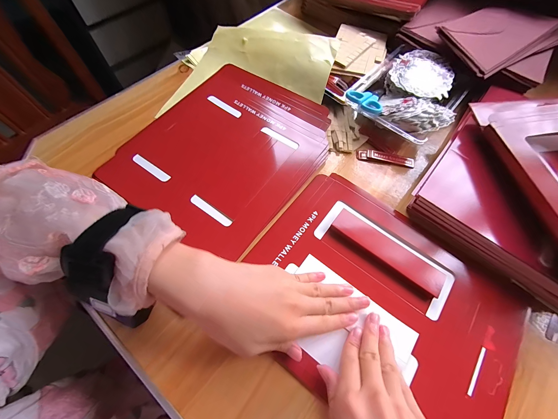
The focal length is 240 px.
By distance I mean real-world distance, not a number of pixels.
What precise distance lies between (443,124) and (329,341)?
0.926 feet

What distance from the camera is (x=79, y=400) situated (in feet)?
0.794

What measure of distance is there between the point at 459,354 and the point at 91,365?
40.4cm

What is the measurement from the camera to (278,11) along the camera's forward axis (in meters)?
0.487

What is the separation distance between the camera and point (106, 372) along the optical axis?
0.981 feet

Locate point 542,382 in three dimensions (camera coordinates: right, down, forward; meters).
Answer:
(0.235, 0.154, 0.213)

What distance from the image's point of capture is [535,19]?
0.367m

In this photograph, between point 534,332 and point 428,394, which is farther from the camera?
point 534,332

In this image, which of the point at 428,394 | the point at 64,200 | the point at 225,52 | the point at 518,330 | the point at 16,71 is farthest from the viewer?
the point at 16,71

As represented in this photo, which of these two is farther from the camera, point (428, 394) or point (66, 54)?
point (66, 54)

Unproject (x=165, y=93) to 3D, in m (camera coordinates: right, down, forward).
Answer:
(-0.170, -0.174, 0.358)

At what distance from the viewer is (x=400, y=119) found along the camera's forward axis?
0.995ft

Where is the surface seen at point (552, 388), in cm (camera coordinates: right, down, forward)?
(24.3, 15.8, 21.2)

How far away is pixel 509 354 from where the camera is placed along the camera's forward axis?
0.723 ft

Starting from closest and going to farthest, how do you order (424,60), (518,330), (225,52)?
1. (518,330)
2. (424,60)
3. (225,52)

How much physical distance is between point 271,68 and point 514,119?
317 millimetres

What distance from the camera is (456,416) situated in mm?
199

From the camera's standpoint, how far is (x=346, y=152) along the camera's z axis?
323 millimetres

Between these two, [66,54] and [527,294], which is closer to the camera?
[527,294]

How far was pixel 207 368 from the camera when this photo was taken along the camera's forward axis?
0.679 feet

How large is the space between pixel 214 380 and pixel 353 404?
0.115 metres

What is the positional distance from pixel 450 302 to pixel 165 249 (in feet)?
0.888

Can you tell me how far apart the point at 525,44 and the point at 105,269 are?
58.6 centimetres
